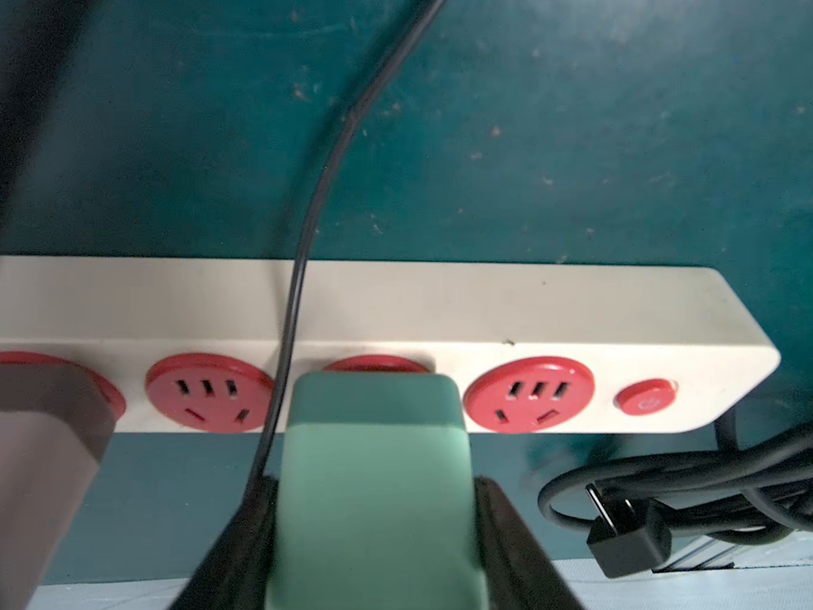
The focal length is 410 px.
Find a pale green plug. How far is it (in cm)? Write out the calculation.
Position in the image: (368, 422)
Edges: (277, 495), (475, 508)
Apparent span = √((475 - 277)² + (508 - 495)²) = 198 px
Physical span ≈ 3.9 cm
Distance = focal length · physical span / apparent span = 410 · 3.9 / 198 = 8.1 cm
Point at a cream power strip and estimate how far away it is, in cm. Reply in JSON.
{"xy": [432, 307], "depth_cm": 10.0}
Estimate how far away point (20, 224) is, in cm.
9.4
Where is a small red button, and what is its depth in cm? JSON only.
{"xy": [644, 399], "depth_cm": 10.8}
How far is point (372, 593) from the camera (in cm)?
7.1
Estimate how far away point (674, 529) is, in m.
0.233
